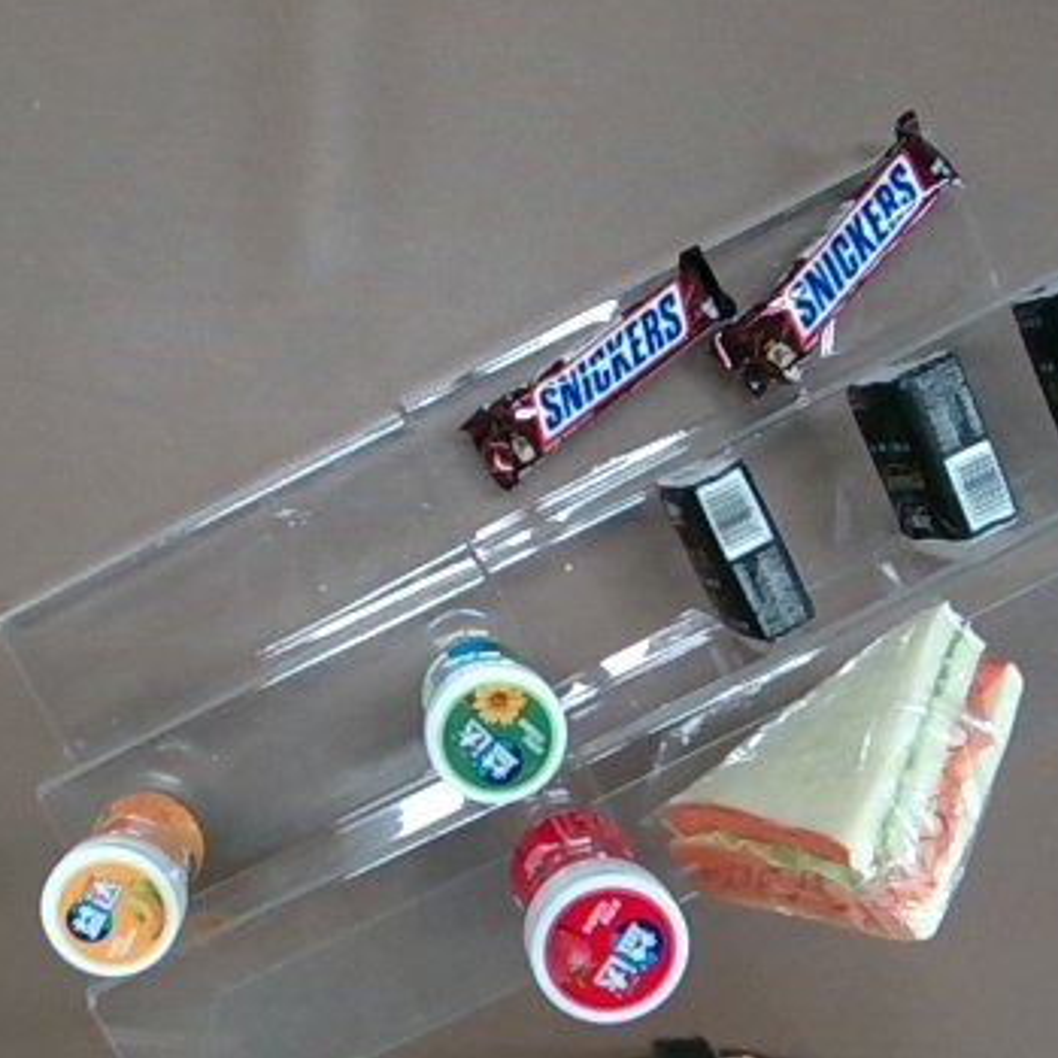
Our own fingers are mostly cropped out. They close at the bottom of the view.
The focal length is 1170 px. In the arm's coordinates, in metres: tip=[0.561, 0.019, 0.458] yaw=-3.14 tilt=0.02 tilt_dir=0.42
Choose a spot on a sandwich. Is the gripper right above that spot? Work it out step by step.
Sandwich: at (841, 813)
Where the gripper would land: (391, 633)
Error right in the image ≈ 0.152 m
Error up in the image ≈ -0.033 m
Image right, in the arm's axes = (cos(yaw), sin(yaw)) = (cos(-3.14), sin(-3.14)) = (-1.000, -0.002)
Image up, in the arm's axes = (-sin(yaw), cos(yaw)) = (0.002, -1.000)
Move = error right · image right + error up · image up = 0.152 · (-1.000, -0.002) + (-0.033) · (0.002, -1.000) = (-0.152, 0.033) m
Target = tip + move = (0.561, 0.019) + (-0.152, 0.033) = (0.409, 0.052) m
Distance to move = √((-0.152)² + 0.033²) = 0.156 m
Lined up (within 0.02 m)? 0.156 ≥ 0.02, so no
